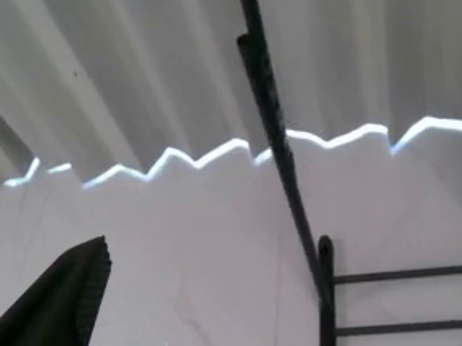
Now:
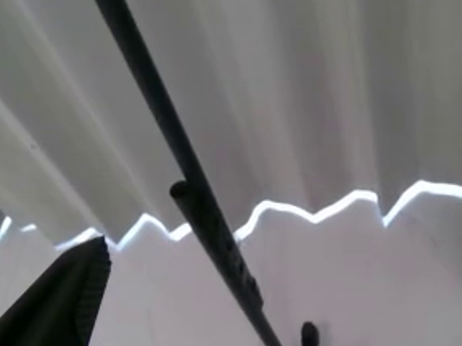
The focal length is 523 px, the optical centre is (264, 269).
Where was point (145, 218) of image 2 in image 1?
[169, 151]
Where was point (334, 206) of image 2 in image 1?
[347, 136]
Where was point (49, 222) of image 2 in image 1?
[79, 158]
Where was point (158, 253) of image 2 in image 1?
[183, 181]
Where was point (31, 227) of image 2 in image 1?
[58, 168]
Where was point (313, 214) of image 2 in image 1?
[327, 141]
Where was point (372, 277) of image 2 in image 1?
[381, 198]
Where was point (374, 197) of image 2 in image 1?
[384, 130]
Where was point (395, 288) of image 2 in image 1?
[402, 207]
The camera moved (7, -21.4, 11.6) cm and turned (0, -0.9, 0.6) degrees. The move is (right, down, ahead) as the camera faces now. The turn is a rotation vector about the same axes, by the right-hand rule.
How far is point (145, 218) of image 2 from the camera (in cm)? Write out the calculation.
In image 1: (169, 151)
Lens distortion: small
With the camera's turn undone = (169, 151) rotated by (0, 0.9, -0.6) degrees = (176, 152)
Shift in y = 152 − 218 = -66 px
Pixels from centre = 152 − 269 = -117 px
Depth = (focal length × move down − pixels from centre × move ahead) ÷ shift = (523 × (-21.4) − (-117) × 11.6) ÷ (-66) = (-11192.2 − (-1357.2)) ÷ (-66) = -9835 ÷ (-66) = 149.0 cm
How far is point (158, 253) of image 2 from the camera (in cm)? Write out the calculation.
In image 1: (183, 181)
Lens distortion: small
With the camera's turn undone = (183, 181) rotated by (0, 0.9, -0.6) degrees = (190, 182)
Shift in y = 182 − 253 = -71 px
Pixels from centre = 182 − 269 = -87 px
Depth = (focal length × move down − pixels from centre × move ahead) ÷ shift = (523 × (-21.4) − (-87) × 11.6) ÷ (-71) = (-11192.2 − (-1009.2)) ÷ (-71) = -10183 ÷ (-71) = 143.4 cm
